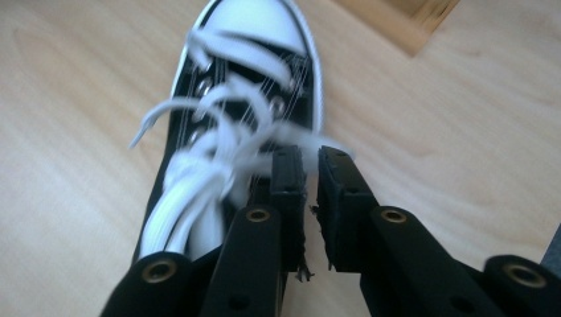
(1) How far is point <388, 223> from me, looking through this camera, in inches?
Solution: 2.7 in
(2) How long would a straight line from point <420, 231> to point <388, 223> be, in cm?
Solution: 0.7 cm
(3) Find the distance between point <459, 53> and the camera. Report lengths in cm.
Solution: 22.7 cm
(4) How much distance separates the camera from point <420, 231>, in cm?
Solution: 6.5 cm
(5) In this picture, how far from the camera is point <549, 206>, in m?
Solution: 0.196 m
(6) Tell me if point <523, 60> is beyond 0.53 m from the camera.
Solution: no
